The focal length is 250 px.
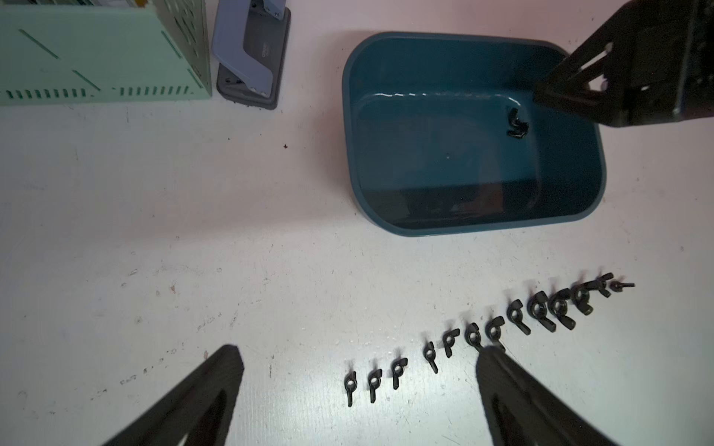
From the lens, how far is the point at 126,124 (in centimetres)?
22.8

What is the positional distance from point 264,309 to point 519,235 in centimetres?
28.1

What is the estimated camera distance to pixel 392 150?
10.49 inches

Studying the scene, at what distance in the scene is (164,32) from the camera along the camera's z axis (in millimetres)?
170

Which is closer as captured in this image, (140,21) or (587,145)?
(140,21)

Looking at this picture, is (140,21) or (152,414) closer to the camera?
(152,414)

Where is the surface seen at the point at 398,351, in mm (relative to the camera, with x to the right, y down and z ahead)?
(40, 121, 244)

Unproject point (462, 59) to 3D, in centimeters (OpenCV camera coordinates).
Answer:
(10.0, -14.4, 23.9)

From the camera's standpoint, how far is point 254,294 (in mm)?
229

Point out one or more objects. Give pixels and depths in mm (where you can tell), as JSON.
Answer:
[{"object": "hole punch", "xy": [251, 50]}, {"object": "box", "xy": [424, 154], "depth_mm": 272}]

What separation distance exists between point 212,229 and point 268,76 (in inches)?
5.57

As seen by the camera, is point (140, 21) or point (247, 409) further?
point (247, 409)

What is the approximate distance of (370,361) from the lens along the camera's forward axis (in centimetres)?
23.9

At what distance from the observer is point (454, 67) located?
0.249m

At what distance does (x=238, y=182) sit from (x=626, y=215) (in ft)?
1.500

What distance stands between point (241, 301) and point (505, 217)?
0.923 feet

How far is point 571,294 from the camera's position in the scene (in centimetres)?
28.1

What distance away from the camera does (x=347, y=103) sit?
0.654ft
